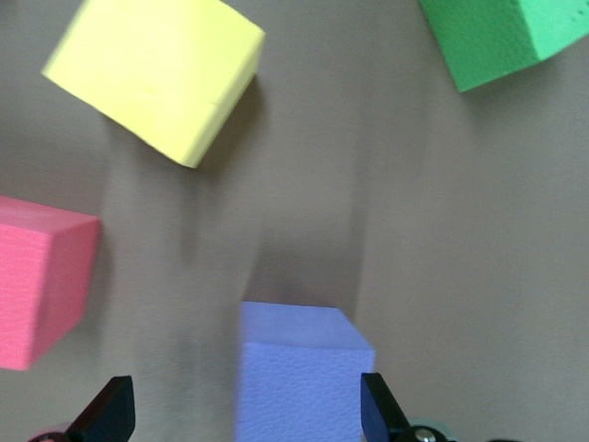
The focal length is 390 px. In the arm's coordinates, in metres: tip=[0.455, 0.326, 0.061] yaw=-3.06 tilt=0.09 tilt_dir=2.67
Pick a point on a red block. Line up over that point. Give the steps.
Red block: pixel (17, 278)
Going straight down, the gripper lands at: (247, 373)
Error right in the picture ≈ -0.092 m
Error up in the picture ≈ 0.047 m
Picture right, in the arm's axes = (cos(yaw), sin(yaw)) = (cos(-3.06), sin(-3.06)) = (-0.997, -0.082)
Picture up, in the arm's axes = (-sin(yaw), cos(yaw)) = (0.082, -0.997)
Move = error right · picture right + error up · picture up = -0.092 · (-0.997, -0.082) + 0.047 · (0.082, -0.997) = (0.096, -0.039) m
New position = tip + move = (0.455, 0.326) + (0.096, -0.039) = (0.551, 0.287) m
Distance to move = √(0.096² + (-0.039)²) = 0.104 m
Already lined up (within 0.02 m)? 0.104 ≥ 0.02, so no
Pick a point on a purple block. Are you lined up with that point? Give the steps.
Purple block: pixel (300, 383)
Going straight down, the gripper lands at: (247, 373)
Error right in the picture ≈ 0.024 m
Error up in the picture ≈ -0.006 m
Picture right, in the arm's axes = (cos(yaw), sin(yaw)) = (cos(-3.06), sin(-3.06)) = (-0.997, -0.082)
Picture up, in the arm's axes = (-sin(yaw), cos(yaw)) = (0.082, -0.997)
Move = error right · picture right + error up · picture up = 0.024 · (-0.997, -0.082) + (-0.006) · (0.082, -0.997) = (-0.024, 0.004) m
New position = tip + move = (0.455, 0.326) + (-0.024, 0.004) = (0.431, 0.330) m
Distance to move = √((-0.024)² + 0.004²) = 0.024 m
Lined up (within 0.02 m)? 0.024 ≥ 0.02, so no
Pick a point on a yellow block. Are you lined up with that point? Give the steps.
Yellow block: pixel (156, 76)
Going straight down, the gripper lands at: (247, 373)
Error right in the picture ≈ -0.032 m
Error up in the picture ≈ 0.125 m
Picture right, in the arm's axes = (cos(yaw), sin(yaw)) = (cos(-3.06), sin(-3.06)) = (-0.997, -0.082)
Picture up, in the arm's axes = (-sin(yaw), cos(yaw)) = (0.082, -0.997)
Move = error right · picture right + error up · picture up = -0.032 · (-0.997, -0.082) + 0.125 · (0.082, -0.997) = (0.042, -0.122) m
New position = tip + move = (0.455, 0.326) + (0.042, -0.122) = (0.497, 0.204) m
Distance to move = √(0.042² + (-0.122)²) = 0.129 m
Lined up (within 0.02 m)? 0.129 ≥ 0.02, so no
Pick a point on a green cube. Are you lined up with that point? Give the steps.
Green cube: pixel (509, 35)
Going straight down, the gripper lands at: (247, 373)
Error right in the picture ≈ 0.120 m
Error up in the picture ≈ 0.148 m
Picture right, in the arm's axes = (cos(yaw), sin(yaw)) = (cos(-3.06), sin(-3.06)) = (-0.997, -0.082)
Picture up, in the arm's axes = (-sin(yaw), cos(yaw)) = (0.082, -0.997)
Move = error right · picture right + error up · picture up = 0.120 · (-0.997, -0.082) + 0.148 · (0.082, -0.997) = (-0.108, -0.157) m
New position = tip + move = (0.455, 0.326) + (-0.108, -0.157) = (0.347, 0.169) m
Distance to move = √((-0.108)² + (-0.157)²) = 0.191 m
Lined up (within 0.02 m)? 0.191 ≥ 0.02, so no
